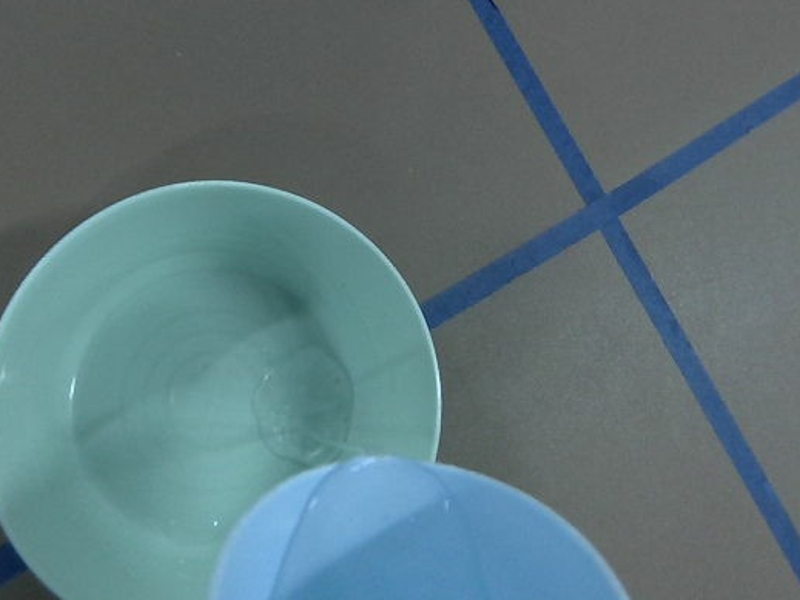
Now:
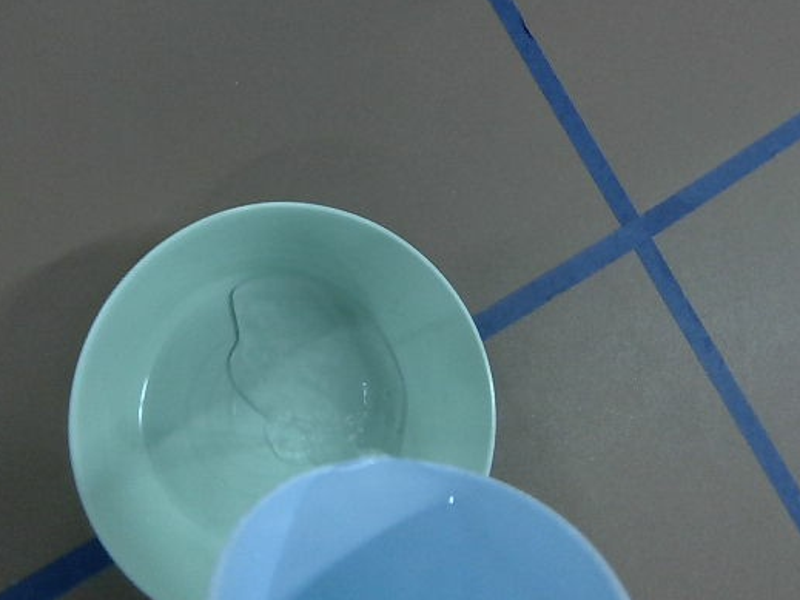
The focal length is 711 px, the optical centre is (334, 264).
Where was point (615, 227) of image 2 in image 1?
[580, 206]
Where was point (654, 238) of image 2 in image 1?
[620, 217]
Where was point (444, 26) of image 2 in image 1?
out of view
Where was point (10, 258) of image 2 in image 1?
out of view
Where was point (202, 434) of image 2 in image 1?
[137, 427]
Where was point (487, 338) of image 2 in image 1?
[441, 323]
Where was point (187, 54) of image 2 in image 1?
[122, 21]
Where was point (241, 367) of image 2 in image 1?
[179, 356]
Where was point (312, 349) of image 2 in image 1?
[256, 336]
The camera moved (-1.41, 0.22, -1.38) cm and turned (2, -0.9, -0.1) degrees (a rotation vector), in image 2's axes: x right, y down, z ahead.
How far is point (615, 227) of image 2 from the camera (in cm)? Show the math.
Same point in image 1: (580, 206)
Lens distortion: small
Without the rotation = (580, 206) rotated by (-2, 0.9, 0.1) degrees = (592, 231)
Shift in x = 592 - 615 = -23 px
Pixels from centre = 592 - 334 = 258 px
Depth = (focal length * move right - pixels from centre * move ahead) / shift = (711 * (-1.41) - 258 * (-1.38)) / (-23) = (-1002.51 - (-356.04)) / (-23) = -646.47 / (-23) = 28.1 cm
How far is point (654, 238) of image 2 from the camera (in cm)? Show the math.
Same point in image 1: (620, 217)
Lens distortion: small
Without the rotation = (620, 217) rotated by (-2, 0.9, 0.1) degrees = (633, 242)
Shift in x = 633 - 654 = -21 px
Pixels from centre = 633 - 334 = 299 px
Depth = (focal length * move right - pixels from centre * move ahead) / shift = (711 * (-1.41) - 299 * (-1.38)) / (-21) = (-1002.51 - (-412.62)) / (-21) = -589.89 / (-21) = 28.1 cm
